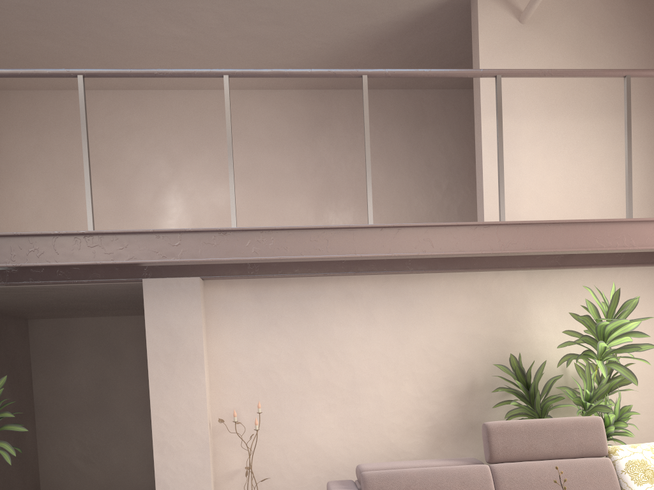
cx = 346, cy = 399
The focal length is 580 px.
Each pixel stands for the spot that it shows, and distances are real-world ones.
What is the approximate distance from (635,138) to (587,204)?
66 centimetres

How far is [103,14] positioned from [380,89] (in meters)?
2.75

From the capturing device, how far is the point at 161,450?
164 inches

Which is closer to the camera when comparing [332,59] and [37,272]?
[37,272]

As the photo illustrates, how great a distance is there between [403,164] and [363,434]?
3316 mm

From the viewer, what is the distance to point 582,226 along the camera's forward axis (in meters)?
3.83

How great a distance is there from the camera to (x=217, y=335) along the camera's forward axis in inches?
171

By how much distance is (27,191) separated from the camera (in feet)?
19.3

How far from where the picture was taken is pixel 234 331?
436cm

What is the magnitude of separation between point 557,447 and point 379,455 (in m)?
1.38

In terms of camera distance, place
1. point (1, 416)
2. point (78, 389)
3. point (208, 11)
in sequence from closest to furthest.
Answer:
point (1, 416), point (208, 11), point (78, 389)

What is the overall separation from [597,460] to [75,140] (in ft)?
18.9

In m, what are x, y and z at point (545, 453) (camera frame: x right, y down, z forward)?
(1.25, 0.34, 3.63)

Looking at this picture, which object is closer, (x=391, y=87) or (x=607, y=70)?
(x=607, y=70)

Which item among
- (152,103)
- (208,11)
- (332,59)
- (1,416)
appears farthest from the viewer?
(152,103)

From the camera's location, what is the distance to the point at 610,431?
13.3 feet

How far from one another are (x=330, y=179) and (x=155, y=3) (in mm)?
2218

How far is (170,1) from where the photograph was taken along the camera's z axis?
454 centimetres

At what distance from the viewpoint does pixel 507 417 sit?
4.43 metres

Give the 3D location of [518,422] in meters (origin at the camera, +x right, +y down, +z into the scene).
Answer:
(1.09, 0.15, 3.67)

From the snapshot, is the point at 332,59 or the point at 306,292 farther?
the point at 332,59

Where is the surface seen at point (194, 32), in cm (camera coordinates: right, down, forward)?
(-131, -315, 497)

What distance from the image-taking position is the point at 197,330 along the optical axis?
4152mm
